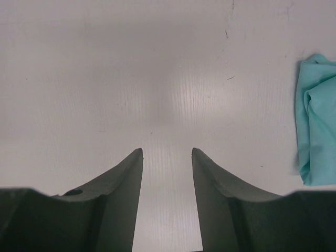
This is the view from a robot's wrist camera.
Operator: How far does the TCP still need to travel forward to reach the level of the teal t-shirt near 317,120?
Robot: 13.4 cm
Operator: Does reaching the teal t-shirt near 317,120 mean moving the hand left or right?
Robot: right
